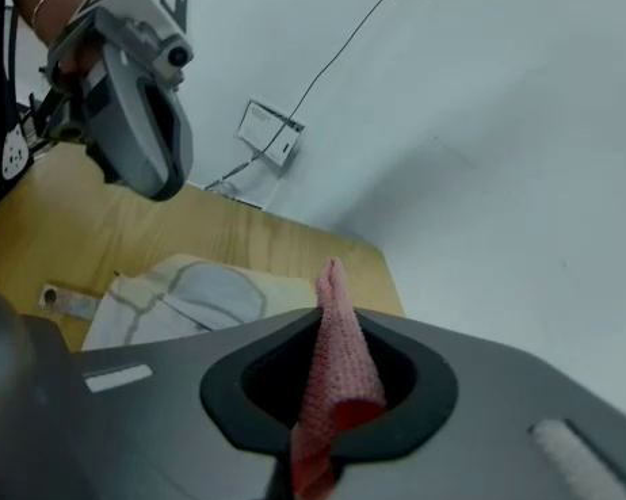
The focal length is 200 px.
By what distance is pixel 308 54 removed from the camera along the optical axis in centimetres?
60.8

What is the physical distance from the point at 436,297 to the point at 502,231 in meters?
0.142

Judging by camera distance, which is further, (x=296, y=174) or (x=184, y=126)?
(x=296, y=174)

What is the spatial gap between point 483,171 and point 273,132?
2.864ft

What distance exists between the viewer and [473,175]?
0.261 meters

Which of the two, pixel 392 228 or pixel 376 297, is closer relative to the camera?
pixel 376 297

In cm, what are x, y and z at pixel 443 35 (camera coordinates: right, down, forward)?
(35.3, -57.1, 29.9)

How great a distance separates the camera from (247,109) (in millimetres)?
791

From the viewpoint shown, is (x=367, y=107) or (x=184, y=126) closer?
(x=184, y=126)

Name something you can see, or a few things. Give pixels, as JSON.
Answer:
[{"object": "umbrella", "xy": [189, 301]}, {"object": "red cloth", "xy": [338, 374]}]

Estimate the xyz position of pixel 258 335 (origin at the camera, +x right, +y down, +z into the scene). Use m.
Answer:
(-0.021, 0.033, 0.078)

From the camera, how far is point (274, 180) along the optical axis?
1.105m

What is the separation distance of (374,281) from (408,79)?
55.5 cm

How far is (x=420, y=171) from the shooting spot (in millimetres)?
361

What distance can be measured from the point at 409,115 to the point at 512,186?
0.318m

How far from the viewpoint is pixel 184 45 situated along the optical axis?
98 millimetres

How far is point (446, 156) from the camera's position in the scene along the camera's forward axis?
1.013 feet

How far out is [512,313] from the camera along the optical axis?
19.0 cm
